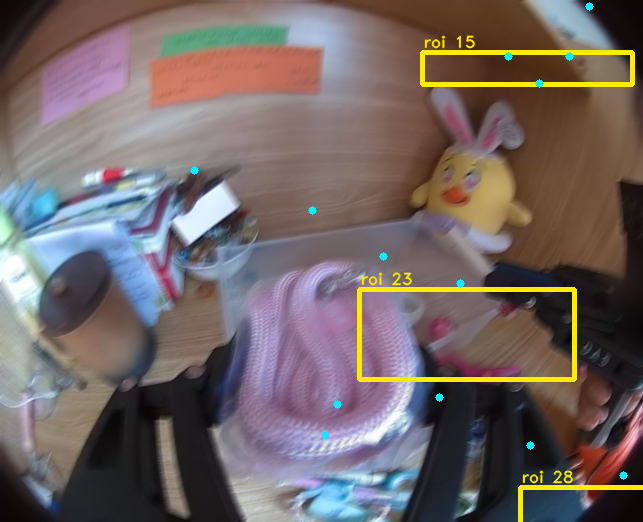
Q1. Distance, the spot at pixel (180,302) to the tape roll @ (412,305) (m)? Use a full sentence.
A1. A string stretched from the spot at pixel (180,302) to the tape roll @ (412,305) would measure 0.269 m.

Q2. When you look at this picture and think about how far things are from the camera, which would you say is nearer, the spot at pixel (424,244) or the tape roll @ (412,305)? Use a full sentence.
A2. Of the spot at pixel (424,244) and the tape roll @ (412,305), the shallower in depth is the tape roll @ (412,305).

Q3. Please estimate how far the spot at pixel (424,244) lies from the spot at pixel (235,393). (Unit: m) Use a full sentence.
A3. The spot at pixel (235,393) lies at a distance from the spot at pixel (424,244) of about 0.295 m.

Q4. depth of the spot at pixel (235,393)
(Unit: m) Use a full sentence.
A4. The estimated depth of the spot at pixel (235,393) from the camera is 0.076 m.

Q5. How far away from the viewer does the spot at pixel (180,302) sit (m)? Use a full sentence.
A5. Along the camera's viewing axis, the spot at pixel (180,302) is 0.260 m out.

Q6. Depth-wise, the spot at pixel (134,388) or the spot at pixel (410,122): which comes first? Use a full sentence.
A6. Checking the spot at pixel (134,388) against the spot at pixel (410,122), the one with less depth is the spot at pixel (134,388).

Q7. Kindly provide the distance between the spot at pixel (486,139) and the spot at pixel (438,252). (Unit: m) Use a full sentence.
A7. Measured point to point, the spot at pixel (486,139) and the spot at pixel (438,252) are 0.216 m apart.

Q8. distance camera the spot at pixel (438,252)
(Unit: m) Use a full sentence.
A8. The depth of the spot at pixel (438,252) is 0.290 m.

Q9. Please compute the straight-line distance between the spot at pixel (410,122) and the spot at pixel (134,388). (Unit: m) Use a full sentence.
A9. The vector from the spot at pixel (410,122) to the spot at pixel (134,388) has a length of 0.423 m.

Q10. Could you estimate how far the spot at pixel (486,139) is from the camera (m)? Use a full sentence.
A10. The picture puts the spot at pixel (486,139) at a depth of 0.295 m.

